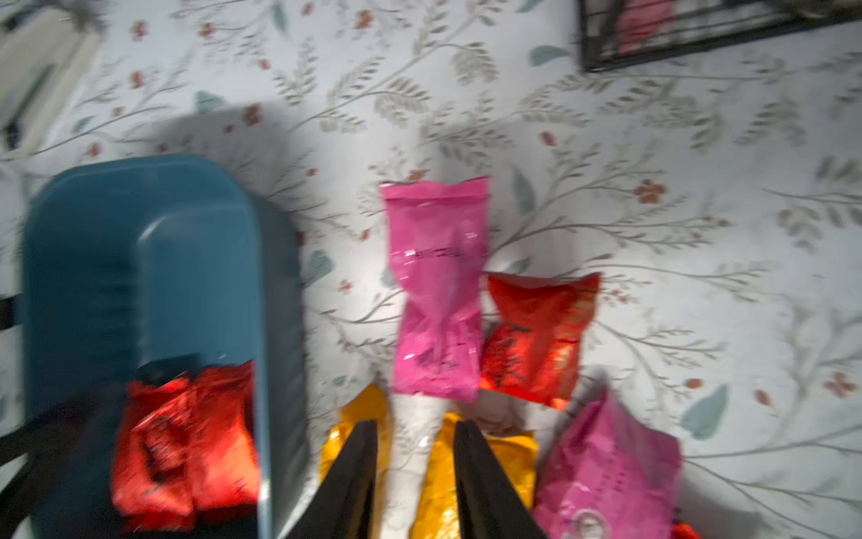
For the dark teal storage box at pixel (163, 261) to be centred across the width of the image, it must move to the right.
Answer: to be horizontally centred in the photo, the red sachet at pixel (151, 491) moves right.
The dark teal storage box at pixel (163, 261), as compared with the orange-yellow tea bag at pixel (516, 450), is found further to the left in the image.
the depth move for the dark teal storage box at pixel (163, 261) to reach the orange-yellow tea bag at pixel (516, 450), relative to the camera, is closer
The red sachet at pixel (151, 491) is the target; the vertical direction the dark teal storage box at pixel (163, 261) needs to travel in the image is down.
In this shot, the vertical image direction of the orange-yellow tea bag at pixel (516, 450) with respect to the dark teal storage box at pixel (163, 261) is down.
